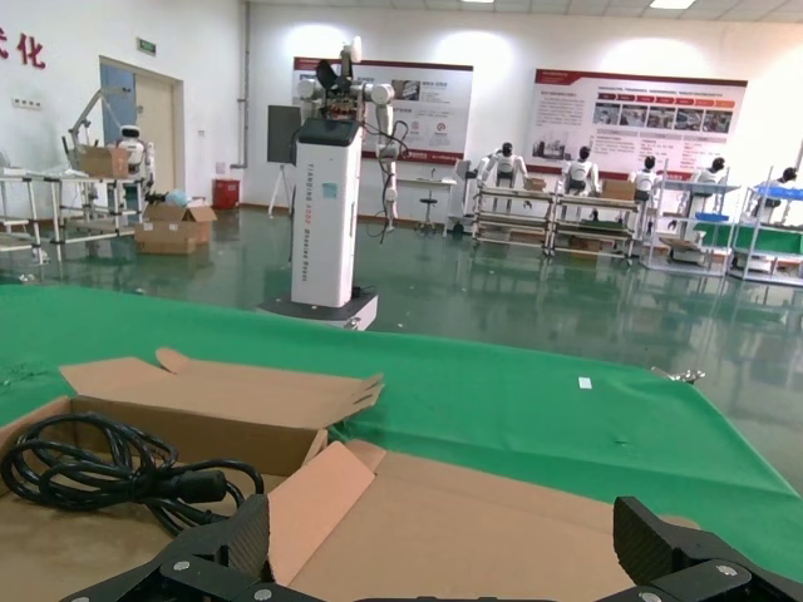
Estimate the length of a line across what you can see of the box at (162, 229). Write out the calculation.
Real size ~ 74.1 cm
Endpoints: (136, 227), (210, 233)
Size in the image = sqrt((210 - 136)**2 + (233 - 227)**2) = 74 px
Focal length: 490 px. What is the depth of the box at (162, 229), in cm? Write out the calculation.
Depth = focal length * real size / size in the image = 490 * 74.1 / 74 = 490.7 cm
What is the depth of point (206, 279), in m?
4.084
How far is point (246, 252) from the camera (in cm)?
502.4
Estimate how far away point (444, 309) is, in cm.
372.9
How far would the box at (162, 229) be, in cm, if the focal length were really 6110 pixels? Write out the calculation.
Depth = focal length * real size / size in the image = 6110 * 74.1 / 74 = 6118.3 cm
